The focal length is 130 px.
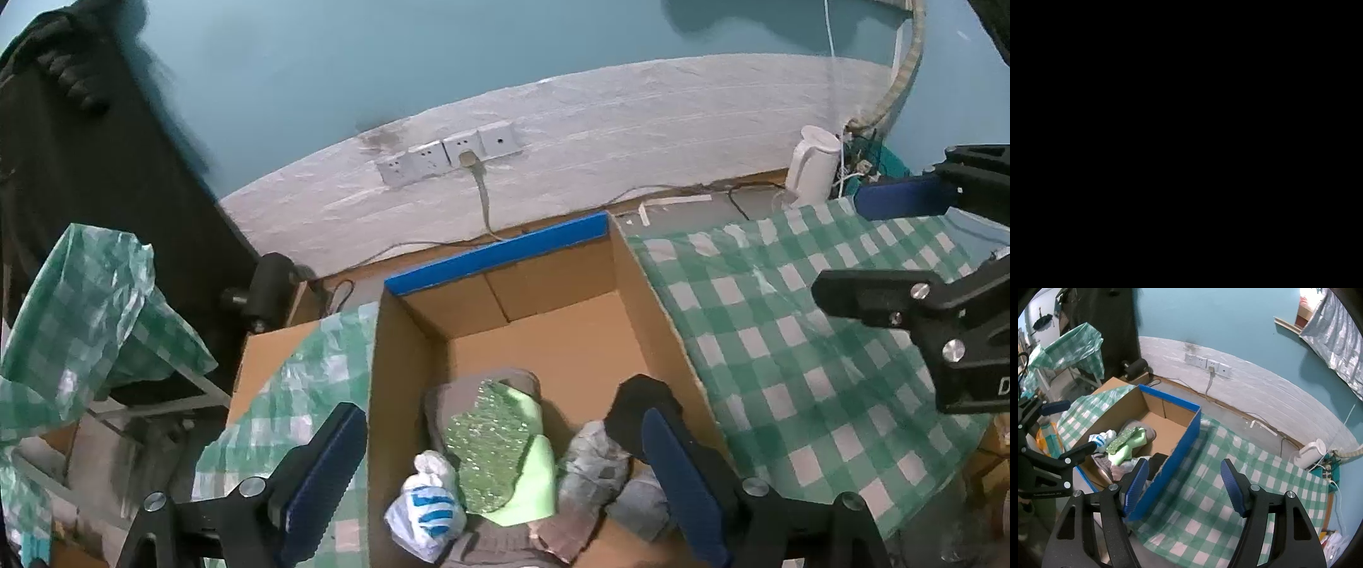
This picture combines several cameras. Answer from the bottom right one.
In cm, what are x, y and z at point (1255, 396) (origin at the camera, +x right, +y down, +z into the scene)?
(46.8, -20.3, 78.2)

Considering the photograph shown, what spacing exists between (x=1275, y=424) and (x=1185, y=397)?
29.03 inches

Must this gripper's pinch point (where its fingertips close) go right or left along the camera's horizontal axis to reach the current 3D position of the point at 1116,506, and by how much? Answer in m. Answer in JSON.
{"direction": "left", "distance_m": 0.041}

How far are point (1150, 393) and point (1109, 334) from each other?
0.774m

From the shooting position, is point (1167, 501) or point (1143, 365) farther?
point (1143, 365)

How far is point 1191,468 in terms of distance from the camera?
1.098ft

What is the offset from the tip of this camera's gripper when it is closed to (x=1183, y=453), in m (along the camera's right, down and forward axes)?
(-0.003, 0.029, 0.204)

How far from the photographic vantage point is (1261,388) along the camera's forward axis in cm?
71.0

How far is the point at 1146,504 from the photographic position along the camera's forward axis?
0.792 feet

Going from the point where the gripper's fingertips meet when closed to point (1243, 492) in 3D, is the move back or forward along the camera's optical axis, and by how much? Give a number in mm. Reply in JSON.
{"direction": "back", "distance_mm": 57}

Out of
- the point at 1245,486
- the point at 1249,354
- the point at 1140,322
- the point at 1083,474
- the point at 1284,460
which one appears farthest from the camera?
the point at 1140,322

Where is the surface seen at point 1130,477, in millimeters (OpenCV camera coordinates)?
(-38, 36, 85)

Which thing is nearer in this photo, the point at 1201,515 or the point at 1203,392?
the point at 1201,515

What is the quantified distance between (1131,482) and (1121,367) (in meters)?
1.185

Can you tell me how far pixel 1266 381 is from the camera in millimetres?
657

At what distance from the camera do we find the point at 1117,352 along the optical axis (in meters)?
0.855

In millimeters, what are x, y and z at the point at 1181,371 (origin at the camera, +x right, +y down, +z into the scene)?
(-24, -442, 986)

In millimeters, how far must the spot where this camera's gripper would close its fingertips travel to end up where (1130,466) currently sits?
215

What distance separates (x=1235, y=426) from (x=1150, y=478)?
779 mm

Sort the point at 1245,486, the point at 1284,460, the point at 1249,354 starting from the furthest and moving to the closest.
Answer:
the point at 1249,354
the point at 1284,460
the point at 1245,486

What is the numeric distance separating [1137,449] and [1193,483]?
0.573 feet

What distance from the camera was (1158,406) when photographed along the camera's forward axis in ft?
1.372

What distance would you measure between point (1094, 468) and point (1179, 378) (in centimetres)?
93.3

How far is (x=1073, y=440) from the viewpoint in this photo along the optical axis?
1.267ft

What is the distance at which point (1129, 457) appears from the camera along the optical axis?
0.304 meters

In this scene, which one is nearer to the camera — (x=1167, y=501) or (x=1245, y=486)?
(x=1245, y=486)

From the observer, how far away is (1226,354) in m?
0.691
